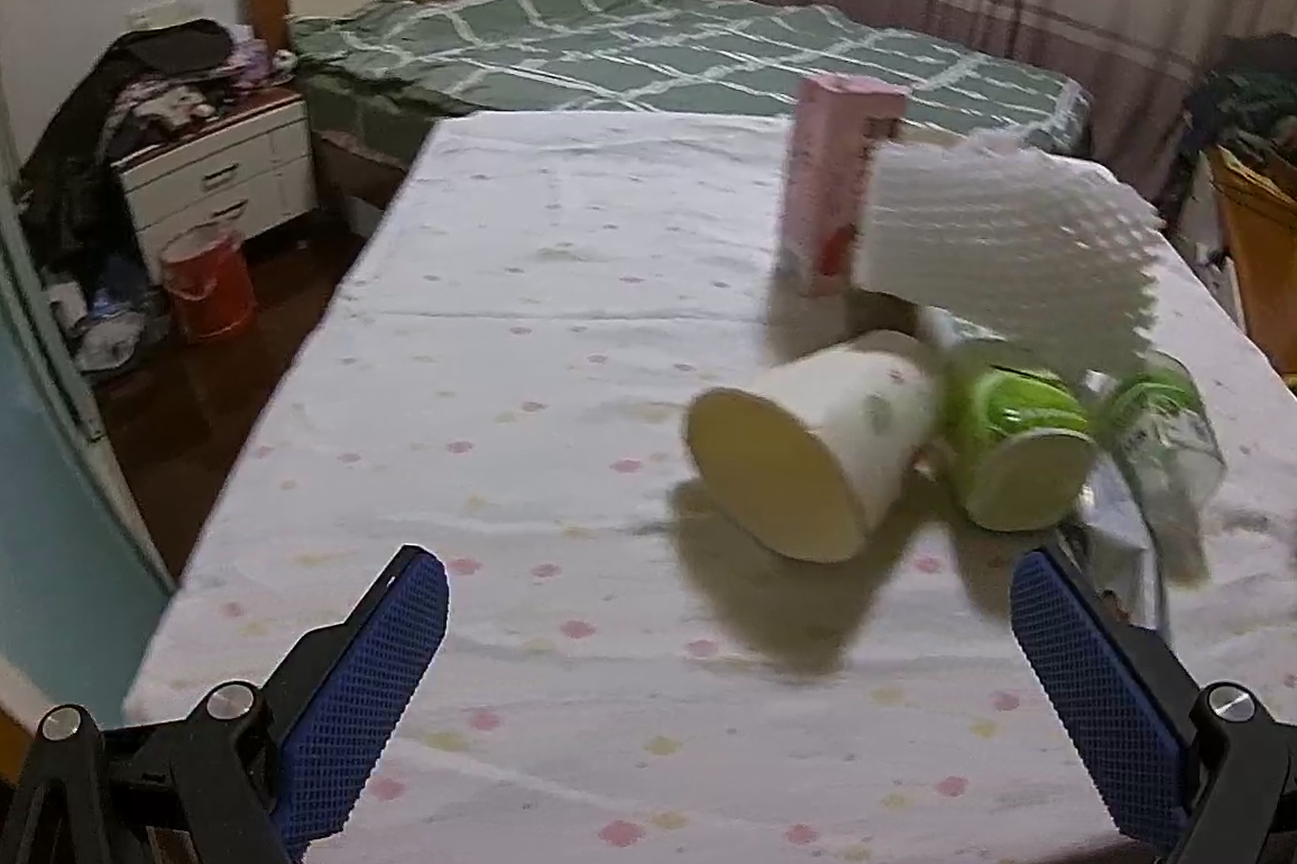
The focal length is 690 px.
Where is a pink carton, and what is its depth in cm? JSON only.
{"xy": [846, 116], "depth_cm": 34.9}
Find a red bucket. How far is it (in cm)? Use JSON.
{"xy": [204, 263], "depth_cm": 137.1}
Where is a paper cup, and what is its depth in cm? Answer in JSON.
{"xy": [809, 456], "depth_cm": 22.4}
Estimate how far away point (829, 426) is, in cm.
22.1
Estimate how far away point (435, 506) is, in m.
0.262
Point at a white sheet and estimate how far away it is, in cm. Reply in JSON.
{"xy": [683, 774], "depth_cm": 18.7}
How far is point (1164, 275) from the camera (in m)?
0.496
